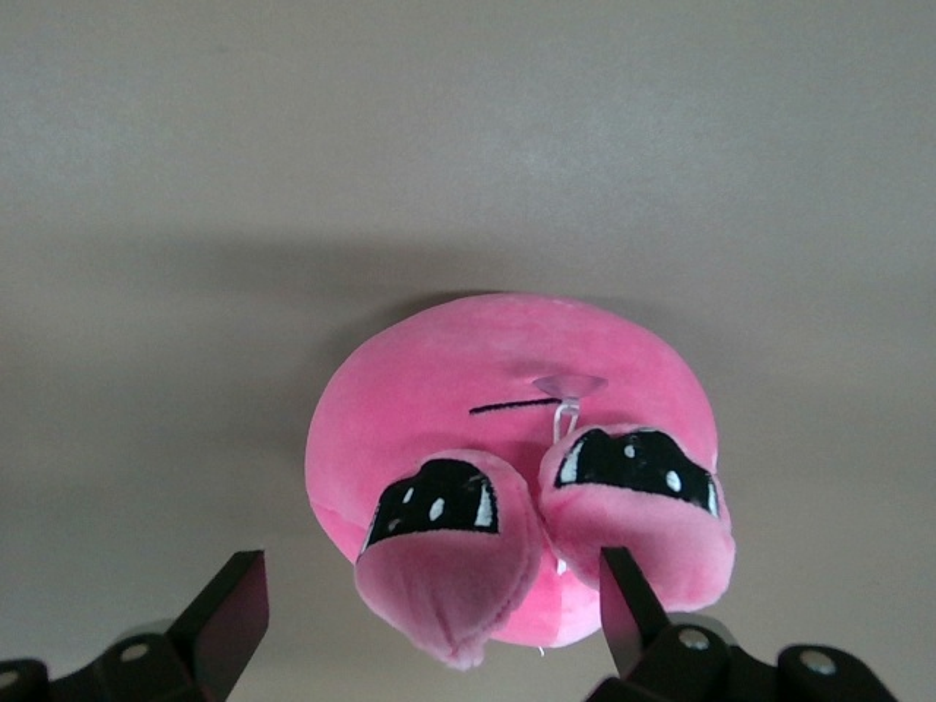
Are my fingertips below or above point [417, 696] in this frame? above
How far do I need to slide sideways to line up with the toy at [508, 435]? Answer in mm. right 24 millimeters
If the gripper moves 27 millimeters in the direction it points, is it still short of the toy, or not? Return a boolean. true
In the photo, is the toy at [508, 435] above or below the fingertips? above
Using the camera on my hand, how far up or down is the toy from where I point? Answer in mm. up 26 millimeters
